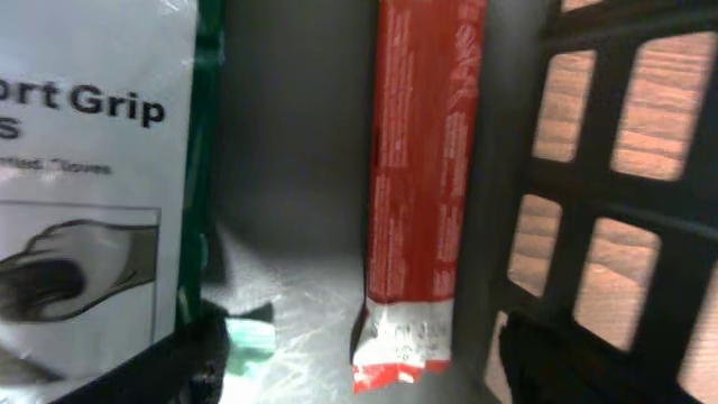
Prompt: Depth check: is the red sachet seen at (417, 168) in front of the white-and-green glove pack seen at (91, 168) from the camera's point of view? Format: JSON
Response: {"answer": false}

